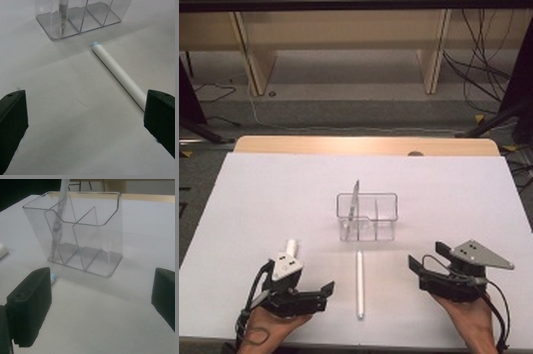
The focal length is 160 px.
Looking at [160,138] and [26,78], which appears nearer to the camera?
[160,138]

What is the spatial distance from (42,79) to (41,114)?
0.139 feet

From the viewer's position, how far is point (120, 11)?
23.7 cm

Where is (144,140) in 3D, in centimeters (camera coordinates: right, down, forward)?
(5.7, 5.3, 16.2)

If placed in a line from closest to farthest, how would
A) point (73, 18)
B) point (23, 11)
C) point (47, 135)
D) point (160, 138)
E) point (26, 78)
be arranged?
1. point (160, 138)
2. point (47, 135)
3. point (26, 78)
4. point (73, 18)
5. point (23, 11)

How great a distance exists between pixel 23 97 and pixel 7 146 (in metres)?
0.030

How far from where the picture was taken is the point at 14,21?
212 mm

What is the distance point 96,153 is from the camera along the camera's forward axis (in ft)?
0.475

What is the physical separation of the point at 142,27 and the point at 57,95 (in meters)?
0.190

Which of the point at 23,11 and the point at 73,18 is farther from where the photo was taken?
the point at 23,11

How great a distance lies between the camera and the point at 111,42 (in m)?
0.230

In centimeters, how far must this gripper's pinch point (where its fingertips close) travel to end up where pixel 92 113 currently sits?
5.5

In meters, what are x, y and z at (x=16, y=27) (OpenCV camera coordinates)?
(-0.097, -0.082, 0.207)

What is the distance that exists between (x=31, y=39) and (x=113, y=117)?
0.461 feet

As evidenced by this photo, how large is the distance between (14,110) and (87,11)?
16.3cm

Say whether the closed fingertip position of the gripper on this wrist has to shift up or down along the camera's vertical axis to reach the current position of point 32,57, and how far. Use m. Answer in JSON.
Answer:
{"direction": "up", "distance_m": 0.043}

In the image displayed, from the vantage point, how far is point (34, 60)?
0.184 meters

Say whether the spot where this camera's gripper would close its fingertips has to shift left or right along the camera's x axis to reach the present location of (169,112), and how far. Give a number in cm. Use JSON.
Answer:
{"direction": "right", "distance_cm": 4.1}

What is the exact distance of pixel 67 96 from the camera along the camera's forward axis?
169 millimetres

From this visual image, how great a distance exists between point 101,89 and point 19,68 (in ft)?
0.316

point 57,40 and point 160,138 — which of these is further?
point 57,40

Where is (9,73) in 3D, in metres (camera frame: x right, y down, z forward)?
(-0.085, -0.015, 0.167)

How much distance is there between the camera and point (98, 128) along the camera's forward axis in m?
0.158

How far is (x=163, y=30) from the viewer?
27.5cm

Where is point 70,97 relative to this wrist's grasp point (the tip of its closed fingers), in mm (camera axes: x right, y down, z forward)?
(-18, 3, 55)

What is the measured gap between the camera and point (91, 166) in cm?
13.8

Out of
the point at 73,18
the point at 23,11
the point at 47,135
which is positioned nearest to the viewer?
the point at 47,135
